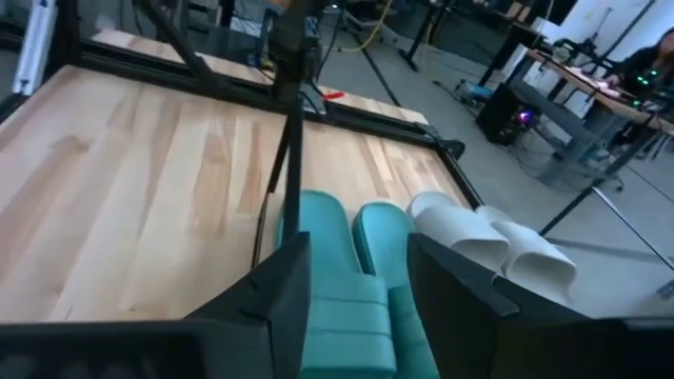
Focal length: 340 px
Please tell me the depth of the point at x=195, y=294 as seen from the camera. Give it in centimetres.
34.0cm from the camera.
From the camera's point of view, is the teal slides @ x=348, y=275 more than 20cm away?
Yes
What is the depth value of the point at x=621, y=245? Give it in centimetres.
Roughly 277.5cm from the viewpoint.
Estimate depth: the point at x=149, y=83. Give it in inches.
It's roughly 23.2in from the lens.
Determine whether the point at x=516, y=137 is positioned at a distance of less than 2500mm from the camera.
No
